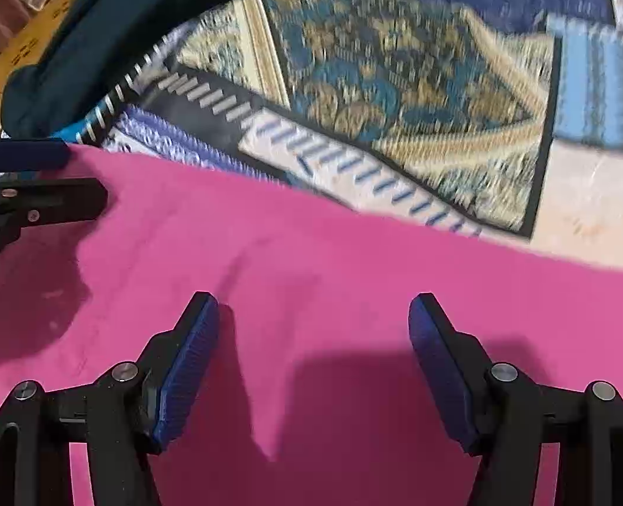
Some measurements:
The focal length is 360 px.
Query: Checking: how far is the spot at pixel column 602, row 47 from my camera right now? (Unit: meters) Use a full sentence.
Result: In camera coordinates, the spot at pixel column 602, row 47 has a depth of 0.182m.
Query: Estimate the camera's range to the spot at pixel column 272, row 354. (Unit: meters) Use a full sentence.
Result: The depth at the spot at pixel column 272, row 354 is 0.126m.
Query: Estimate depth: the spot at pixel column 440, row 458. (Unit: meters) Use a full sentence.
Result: The spot at pixel column 440, row 458 has a depth from the camera of 0.106m.
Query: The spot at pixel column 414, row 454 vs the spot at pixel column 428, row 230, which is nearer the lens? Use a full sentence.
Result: Looking at the spot at pixel column 414, row 454 and the spot at pixel column 428, row 230, the camera sits closer to the spot at pixel column 414, row 454.
